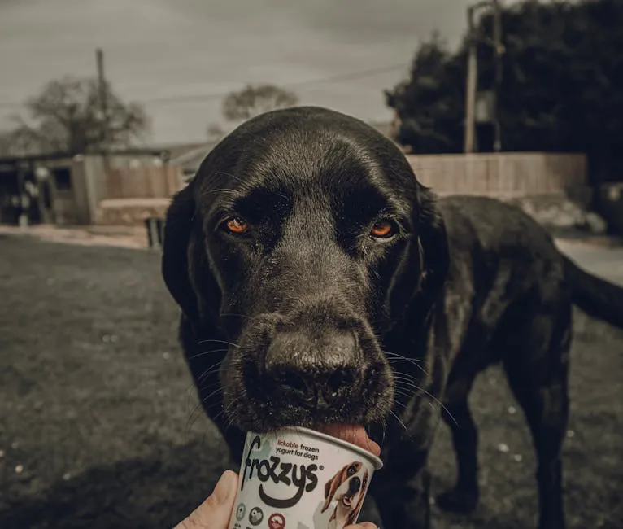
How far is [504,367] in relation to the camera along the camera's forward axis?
11.3ft

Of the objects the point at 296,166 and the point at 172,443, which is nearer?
the point at 296,166

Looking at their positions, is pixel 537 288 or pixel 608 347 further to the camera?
pixel 608 347

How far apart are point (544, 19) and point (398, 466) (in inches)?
935

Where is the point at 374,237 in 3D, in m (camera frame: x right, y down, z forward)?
(0.23, -0.10, 2.26)

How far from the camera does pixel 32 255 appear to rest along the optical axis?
16.6 metres

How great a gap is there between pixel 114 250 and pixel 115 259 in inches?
100

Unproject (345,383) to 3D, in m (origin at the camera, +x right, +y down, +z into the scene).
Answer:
(0.09, 0.32, 1.64)

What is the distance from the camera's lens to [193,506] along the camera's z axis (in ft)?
11.2

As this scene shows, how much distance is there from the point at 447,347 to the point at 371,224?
2.94 feet

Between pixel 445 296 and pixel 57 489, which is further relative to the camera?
pixel 57 489

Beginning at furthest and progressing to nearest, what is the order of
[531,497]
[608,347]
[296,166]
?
[608,347]
[531,497]
[296,166]

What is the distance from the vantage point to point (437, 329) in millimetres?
2775

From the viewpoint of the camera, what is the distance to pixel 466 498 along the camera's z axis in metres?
3.45

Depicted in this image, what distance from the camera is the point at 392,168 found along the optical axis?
94.6 inches

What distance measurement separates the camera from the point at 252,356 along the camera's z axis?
70.4 inches

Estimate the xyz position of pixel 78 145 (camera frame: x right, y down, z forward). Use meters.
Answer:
(-20.96, -10.72, 55.62)

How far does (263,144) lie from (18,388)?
4.02 metres

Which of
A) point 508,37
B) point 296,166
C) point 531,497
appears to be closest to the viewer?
point 296,166

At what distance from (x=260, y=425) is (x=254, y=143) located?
118cm

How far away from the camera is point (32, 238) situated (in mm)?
23391

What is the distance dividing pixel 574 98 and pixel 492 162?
3.74 meters

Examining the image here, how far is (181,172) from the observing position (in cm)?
2870
